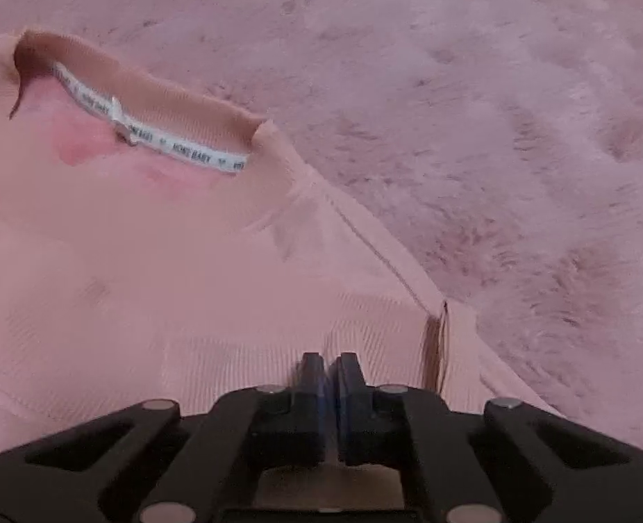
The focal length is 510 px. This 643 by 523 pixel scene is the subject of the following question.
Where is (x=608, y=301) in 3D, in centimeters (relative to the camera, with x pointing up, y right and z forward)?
(-1.9, 13.6, 21.7)

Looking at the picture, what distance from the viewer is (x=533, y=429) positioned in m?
0.080

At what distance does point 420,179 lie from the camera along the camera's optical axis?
0.250 metres

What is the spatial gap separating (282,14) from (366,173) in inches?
6.40

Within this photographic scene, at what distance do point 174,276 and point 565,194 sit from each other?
205 mm

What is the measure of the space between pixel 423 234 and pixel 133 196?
0.126 meters

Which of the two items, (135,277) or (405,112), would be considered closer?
(135,277)

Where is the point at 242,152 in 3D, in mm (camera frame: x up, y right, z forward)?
(50, -37, 235)

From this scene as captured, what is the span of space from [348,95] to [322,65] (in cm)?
3.2

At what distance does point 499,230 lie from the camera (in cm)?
23.7

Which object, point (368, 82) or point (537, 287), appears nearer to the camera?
point (537, 287)

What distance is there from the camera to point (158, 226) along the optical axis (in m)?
0.188

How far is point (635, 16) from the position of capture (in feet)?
1.384

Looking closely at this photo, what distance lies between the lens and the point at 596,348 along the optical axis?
0.202 meters

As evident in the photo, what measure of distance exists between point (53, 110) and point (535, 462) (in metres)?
0.277

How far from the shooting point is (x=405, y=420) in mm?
89

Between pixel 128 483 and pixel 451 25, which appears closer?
pixel 128 483

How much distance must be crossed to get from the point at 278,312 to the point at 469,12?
331 millimetres

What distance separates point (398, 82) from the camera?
0.297m

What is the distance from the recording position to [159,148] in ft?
0.789

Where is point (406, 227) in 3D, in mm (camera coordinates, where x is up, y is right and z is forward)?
(15, 38, 231)

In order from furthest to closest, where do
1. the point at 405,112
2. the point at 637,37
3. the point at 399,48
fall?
the point at 637,37
the point at 399,48
the point at 405,112

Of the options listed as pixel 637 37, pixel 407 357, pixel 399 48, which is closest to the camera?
pixel 407 357
